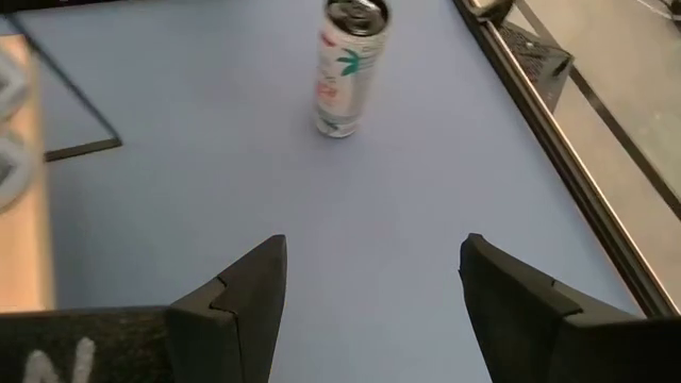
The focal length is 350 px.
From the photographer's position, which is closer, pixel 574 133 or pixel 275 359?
pixel 275 359

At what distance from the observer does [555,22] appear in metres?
2.006

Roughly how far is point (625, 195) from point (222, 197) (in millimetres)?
1817

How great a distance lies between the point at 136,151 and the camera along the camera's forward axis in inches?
15.26

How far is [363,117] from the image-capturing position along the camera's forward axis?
1.483ft

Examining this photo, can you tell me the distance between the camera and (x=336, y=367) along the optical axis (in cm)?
30.8

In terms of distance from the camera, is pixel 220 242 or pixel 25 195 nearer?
pixel 25 195

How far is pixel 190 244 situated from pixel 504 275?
13.31 inches

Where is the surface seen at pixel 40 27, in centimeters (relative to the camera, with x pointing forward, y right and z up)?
(43.5, -38.6, 21.2)

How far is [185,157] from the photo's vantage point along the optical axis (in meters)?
0.395

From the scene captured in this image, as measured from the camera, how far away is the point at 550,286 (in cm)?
7.1

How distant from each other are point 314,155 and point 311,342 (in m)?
0.210

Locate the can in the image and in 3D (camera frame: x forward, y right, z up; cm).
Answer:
[346, 65], at (30.4, 0.2, 11.3)

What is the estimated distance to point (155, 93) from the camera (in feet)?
1.384

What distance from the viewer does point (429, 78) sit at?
49.5 centimetres

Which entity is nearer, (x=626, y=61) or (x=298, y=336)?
(x=298, y=336)

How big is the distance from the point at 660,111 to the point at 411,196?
2147mm

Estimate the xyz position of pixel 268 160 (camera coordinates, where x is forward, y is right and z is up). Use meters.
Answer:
(0.411, -0.090, 0.040)
